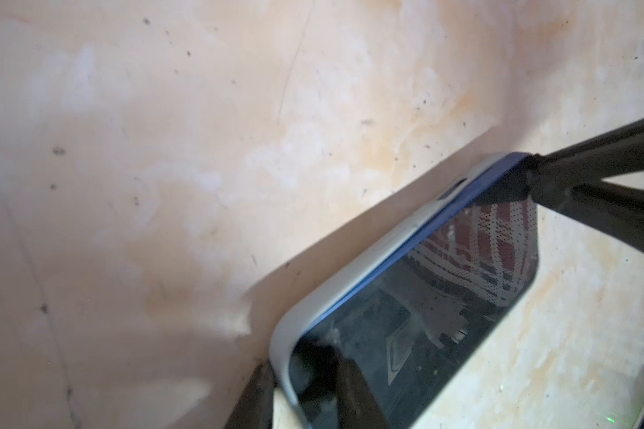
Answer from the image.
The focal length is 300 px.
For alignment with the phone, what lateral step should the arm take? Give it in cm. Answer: 4.1 centimetres to the right, roughly.
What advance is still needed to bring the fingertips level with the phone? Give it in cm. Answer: Looks like 2.1 centimetres.
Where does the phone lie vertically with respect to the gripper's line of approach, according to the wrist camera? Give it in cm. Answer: You need 0.9 centimetres up.
